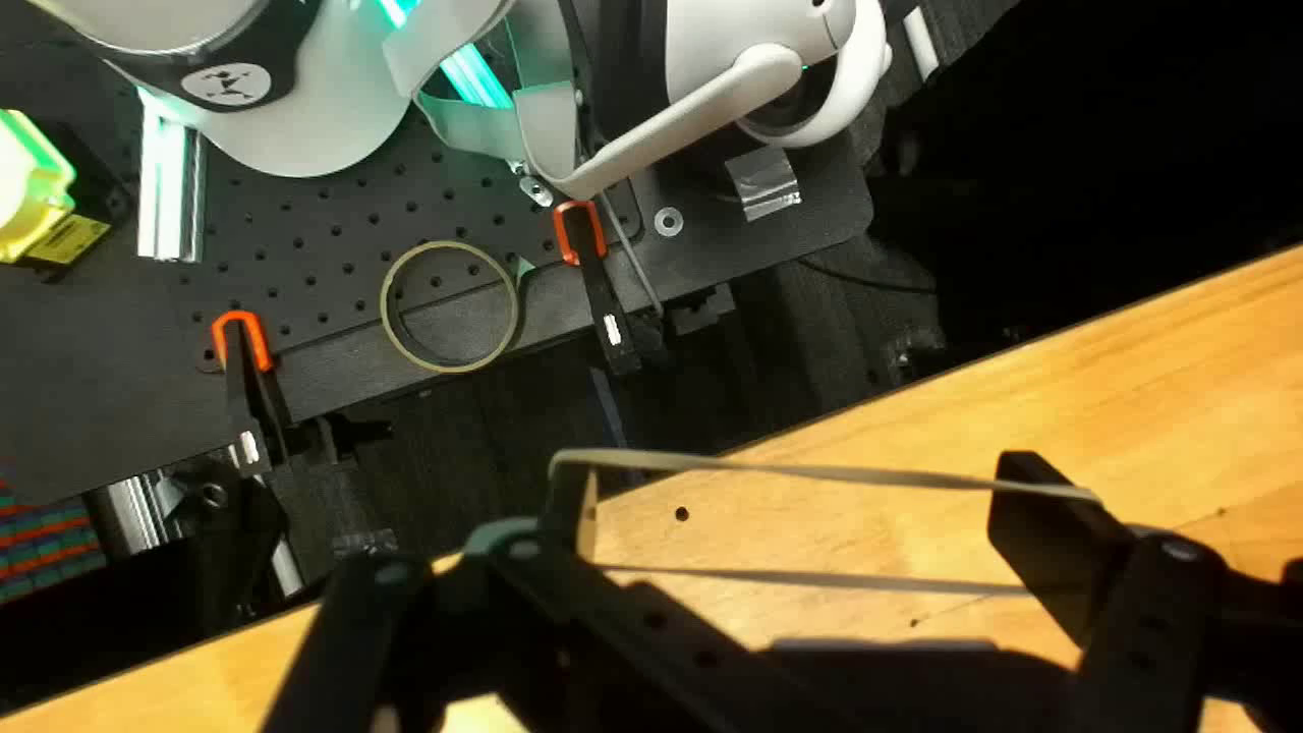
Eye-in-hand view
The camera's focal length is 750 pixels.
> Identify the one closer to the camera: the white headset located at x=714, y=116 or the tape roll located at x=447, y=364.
white headset
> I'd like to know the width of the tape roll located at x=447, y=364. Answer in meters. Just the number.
0.093
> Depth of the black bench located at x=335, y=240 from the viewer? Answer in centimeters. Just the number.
50.5
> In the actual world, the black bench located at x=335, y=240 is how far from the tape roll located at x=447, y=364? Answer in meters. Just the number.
0.113
